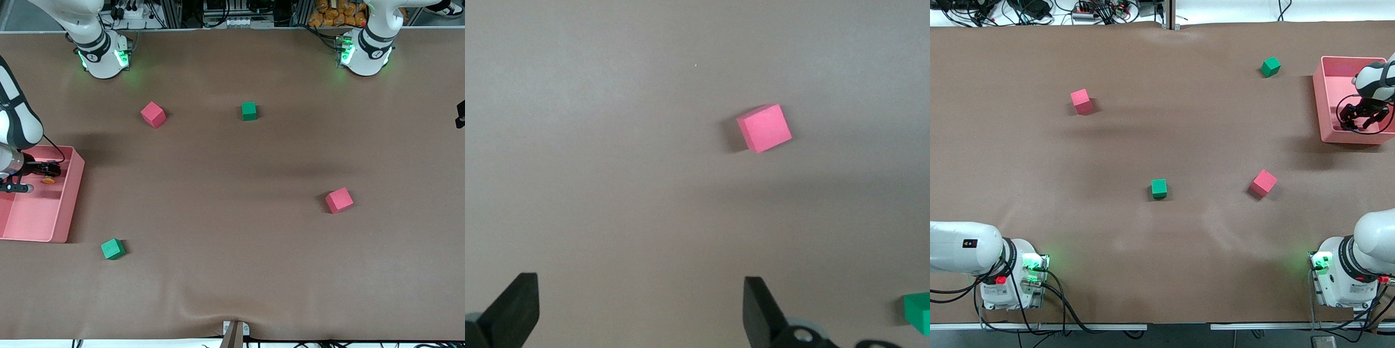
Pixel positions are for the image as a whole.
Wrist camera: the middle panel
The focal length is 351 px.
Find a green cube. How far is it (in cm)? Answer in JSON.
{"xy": [926, 314], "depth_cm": 60.1}
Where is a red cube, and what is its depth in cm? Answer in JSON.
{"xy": [765, 128], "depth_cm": 54.2}
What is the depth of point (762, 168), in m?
0.614
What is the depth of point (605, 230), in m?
0.639
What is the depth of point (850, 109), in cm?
59.4
